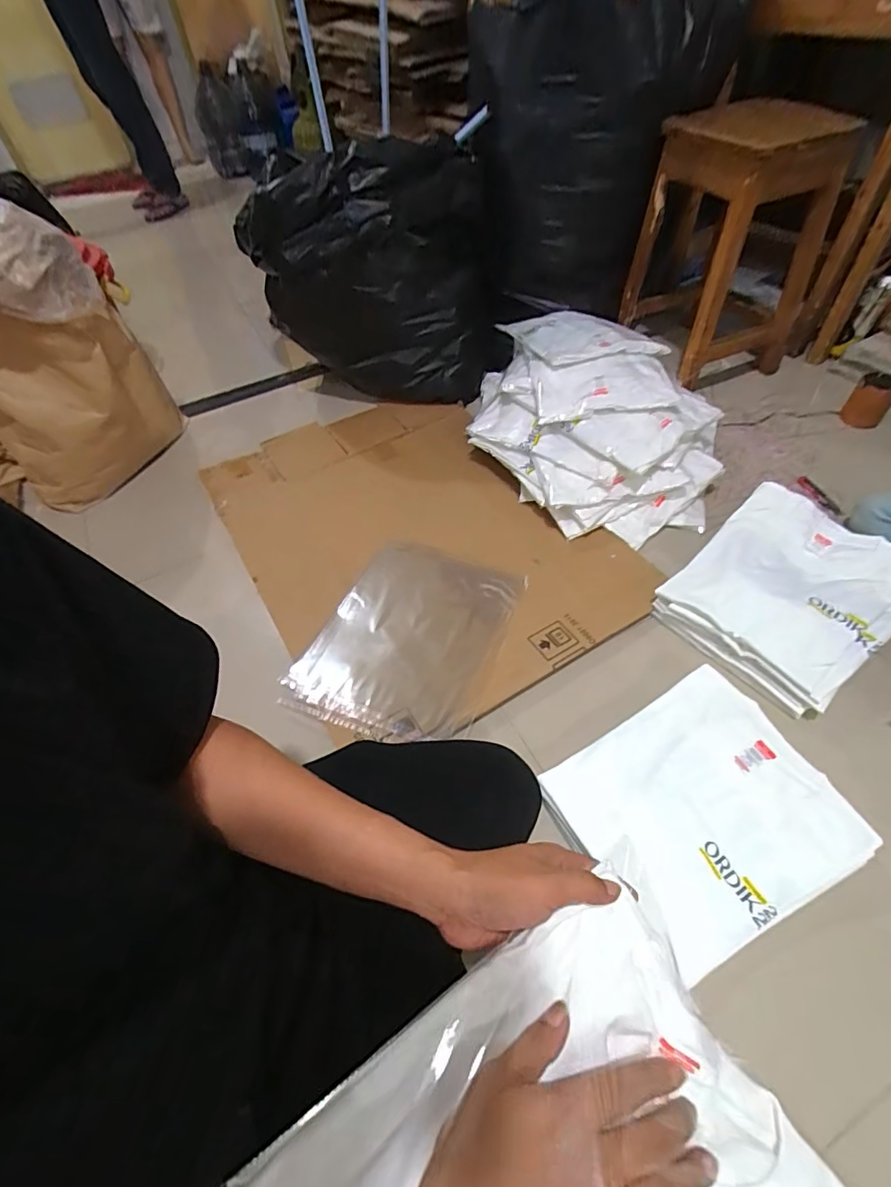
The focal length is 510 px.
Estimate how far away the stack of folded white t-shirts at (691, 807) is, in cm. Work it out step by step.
Opposite edges: (635, 713), (782, 920)
True size: about 34.8 cm
Apparent size = sqrt((782 - 635)^2 + (920 - 713)^2) = 254 px
Distance = focal length * true size / apparent size = 510 * 34.8 / 254 = 69.9 cm
